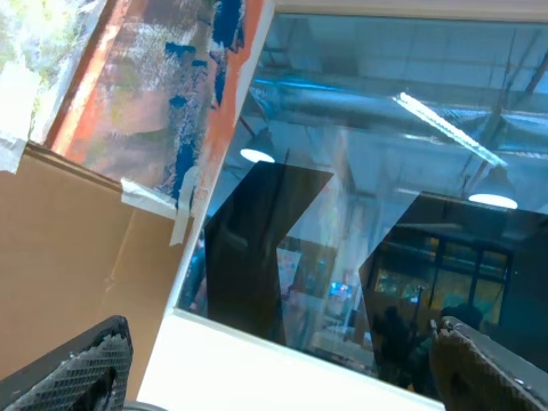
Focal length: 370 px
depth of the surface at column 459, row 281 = 759 mm
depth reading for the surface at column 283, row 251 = 883 mm
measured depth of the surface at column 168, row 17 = 716 mm
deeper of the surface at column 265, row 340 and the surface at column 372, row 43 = the surface at column 372, row 43
